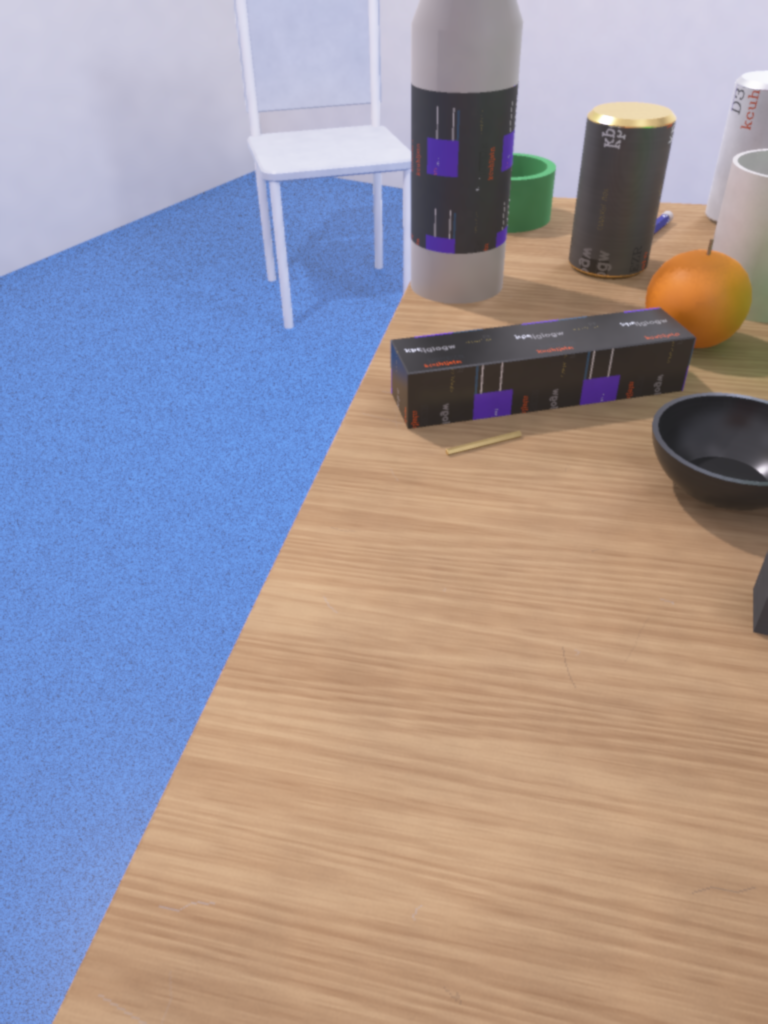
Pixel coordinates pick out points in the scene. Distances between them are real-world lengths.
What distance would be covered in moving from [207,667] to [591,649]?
1131mm

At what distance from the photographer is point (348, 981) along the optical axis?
0.24 metres

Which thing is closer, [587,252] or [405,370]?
[405,370]

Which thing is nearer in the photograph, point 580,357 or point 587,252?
point 580,357

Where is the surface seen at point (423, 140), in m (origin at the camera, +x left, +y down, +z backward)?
(-0.028, -0.265, -0.562)

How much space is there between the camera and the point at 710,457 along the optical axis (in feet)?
1.47

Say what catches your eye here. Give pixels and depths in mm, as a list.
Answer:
- bowl (715, 447): 449 mm
- can (620, 188): 606 mm

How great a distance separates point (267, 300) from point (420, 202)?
208.4 cm

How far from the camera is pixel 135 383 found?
217.0 cm

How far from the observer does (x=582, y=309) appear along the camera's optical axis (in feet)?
2.00

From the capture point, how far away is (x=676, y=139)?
9.251 feet

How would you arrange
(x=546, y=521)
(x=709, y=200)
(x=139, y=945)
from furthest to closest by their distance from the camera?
1. (x=709, y=200)
2. (x=546, y=521)
3. (x=139, y=945)

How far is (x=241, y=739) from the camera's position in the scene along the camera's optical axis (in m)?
0.31

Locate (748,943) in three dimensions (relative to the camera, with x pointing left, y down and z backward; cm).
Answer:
(-11.5, 13.6, -24.8)

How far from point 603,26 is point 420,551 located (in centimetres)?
299.9

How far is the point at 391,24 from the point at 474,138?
3.06 meters

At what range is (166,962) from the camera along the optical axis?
0.25 meters

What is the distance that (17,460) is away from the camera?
188.9 cm
